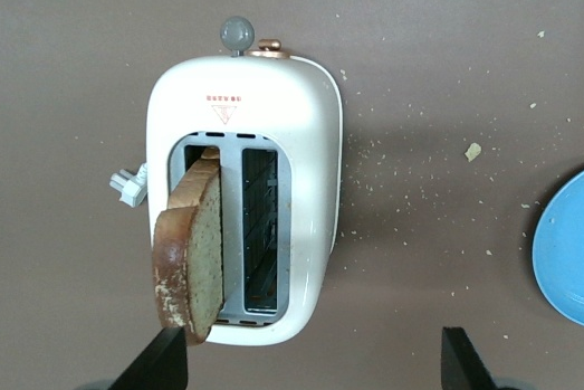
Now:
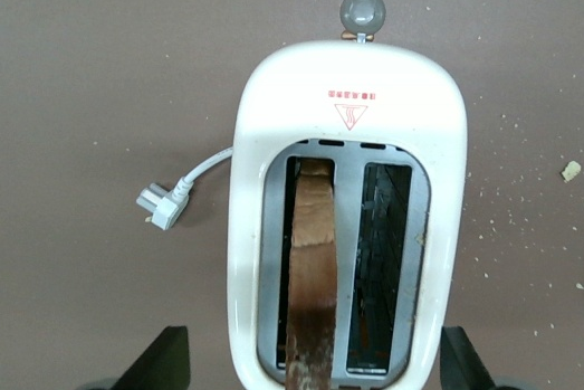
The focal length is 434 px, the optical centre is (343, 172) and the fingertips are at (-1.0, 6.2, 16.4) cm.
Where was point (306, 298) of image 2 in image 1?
[164, 242]
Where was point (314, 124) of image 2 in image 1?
[198, 121]
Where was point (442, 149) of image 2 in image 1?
[295, 136]
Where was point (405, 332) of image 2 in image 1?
[285, 279]
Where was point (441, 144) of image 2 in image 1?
[294, 133]
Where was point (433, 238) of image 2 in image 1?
[296, 205]
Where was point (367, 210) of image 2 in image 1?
[272, 186]
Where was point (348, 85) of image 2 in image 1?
[221, 91]
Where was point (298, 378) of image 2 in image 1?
[162, 297]
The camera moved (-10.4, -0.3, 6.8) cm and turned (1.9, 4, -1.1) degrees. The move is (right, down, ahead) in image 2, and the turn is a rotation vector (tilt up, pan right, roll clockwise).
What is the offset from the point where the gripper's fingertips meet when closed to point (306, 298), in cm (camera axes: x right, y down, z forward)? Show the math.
Match in image 1: (164, 242)
Lens distortion: small
Without the rotation = (164, 242) rotated by (-1.9, -4, 1.1) degrees = (125, 255)
Parallax in x = 125 - 306 = -181 px
Pixels from centre = 125 - 343 = -218 px
Depth = (focal length × move right - pixels from centre × move ahead) / parallax = (434 × (-10.4) - (-218) × 6.8) / (-181) = (-4513.6 - (-1482.4)) / (-181) = -3031.2 / (-181) = 16.7 cm
Right of the camera = (x - centre x) × depth / focal length = (306 - 343) × 16.7 / 434 = -1.4 cm
Down from the camera = (y - centre y) × depth / focal length = (298 - 172) × 16.7 / 434 = 4.8 cm
From the fingertips = (right, down, depth) - fingertips = (-1.4, 4.8, 16.7) - (-1.0, 6.2, 16.4) = (-0.4, -1.4, 0.3) cm
Between the fingers? maybe
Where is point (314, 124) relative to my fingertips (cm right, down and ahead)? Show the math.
Match in image 1: (198, 121)
Lens distortion: small
Without the rotation = (198, 121) rotated by (-1.9, -4, 1.1) degrees = (165, 131)
Parallax in x = 165 - 314 = -149 px
Pixels from centre = 165 - 343 = -178 px
Depth = (focal length × move right - pixels from centre × move ahead) / parallax = (434 × (-10.4) - (-178) × 6.8) / (-149) = (-4513.6 - (-1210.4)) / (-149) = -3303.2 / (-149) = 22.2 cm
Right of the camera = (x - centre x) × depth / focal length = (314 - 343) × 22.2 / 434 = -1.5 cm
Down from the camera = (y - centre y) × depth / focal length = (124 - 172) × 22.2 / 434 = -2.5 cm
From the fingertips = (right, down, depth) - fingertips = (-1.5, -2.5, 22.2) - (-1.0, 6.2, 16.4) = (-0.5, -8.7, 5.8) cm
Between the fingers? no
